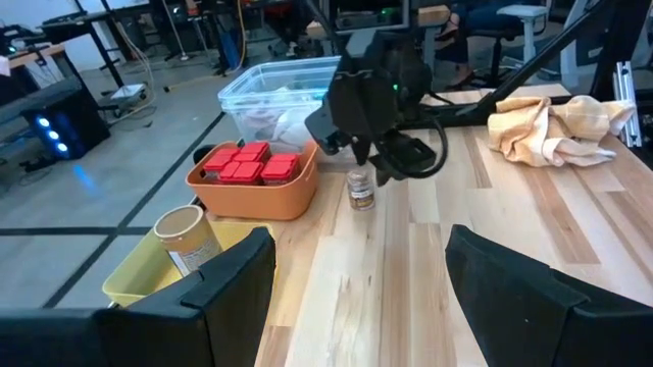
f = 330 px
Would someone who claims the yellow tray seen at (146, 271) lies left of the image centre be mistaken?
No.
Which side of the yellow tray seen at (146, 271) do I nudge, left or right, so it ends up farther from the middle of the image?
Right.
